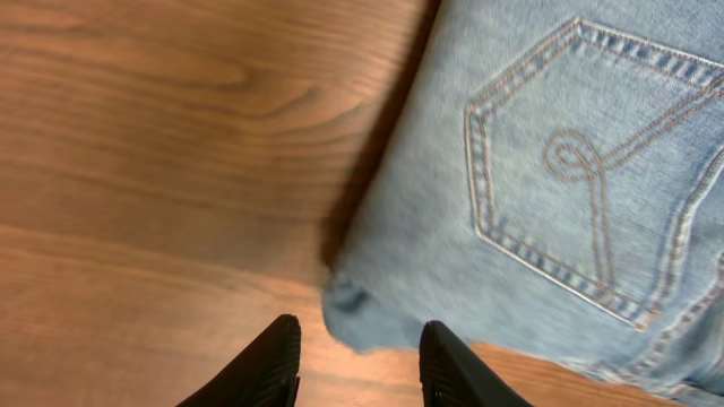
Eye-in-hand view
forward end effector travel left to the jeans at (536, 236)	13.2 cm
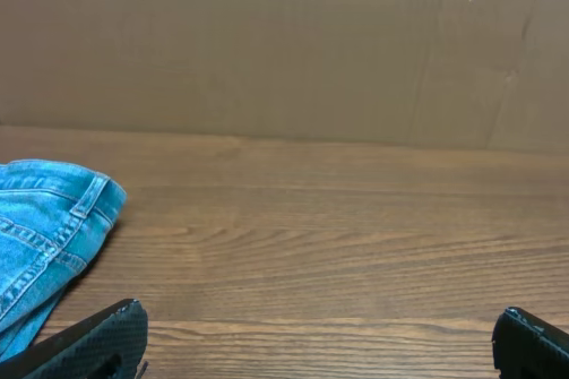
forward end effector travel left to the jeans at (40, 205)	19.8 cm
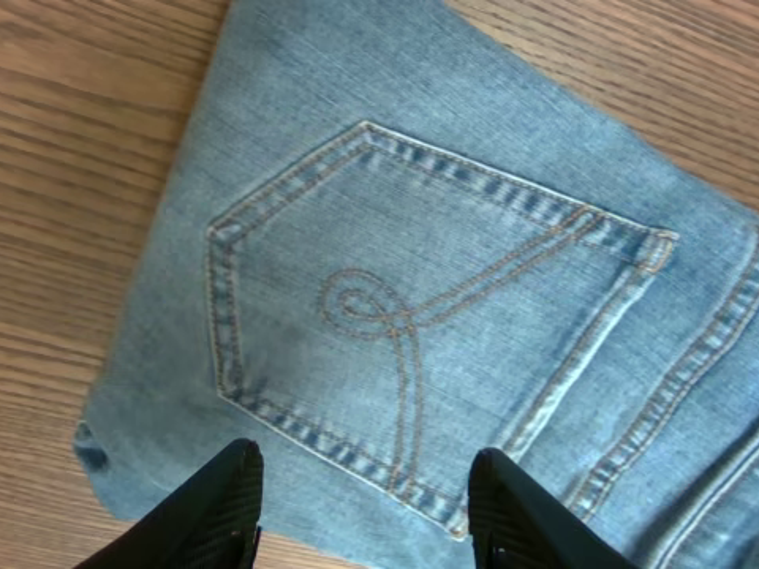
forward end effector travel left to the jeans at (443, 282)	12.0 cm
